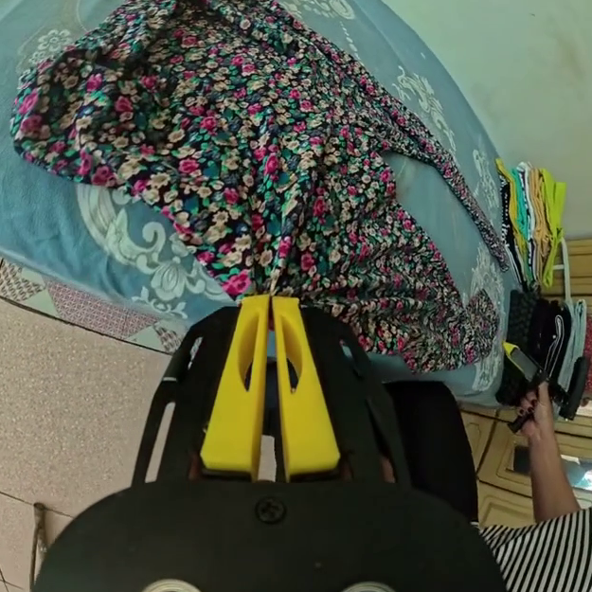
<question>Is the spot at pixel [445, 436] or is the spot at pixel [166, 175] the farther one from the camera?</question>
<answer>The spot at pixel [445, 436].</answer>
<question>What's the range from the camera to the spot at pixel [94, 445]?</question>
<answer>About 72.6 cm.</answer>
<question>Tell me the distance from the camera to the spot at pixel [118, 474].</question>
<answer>About 76.7 cm.</answer>
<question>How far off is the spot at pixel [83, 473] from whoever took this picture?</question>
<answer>About 67.9 cm.</answer>
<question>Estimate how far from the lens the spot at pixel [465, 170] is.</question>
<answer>About 84.3 cm.</answer>
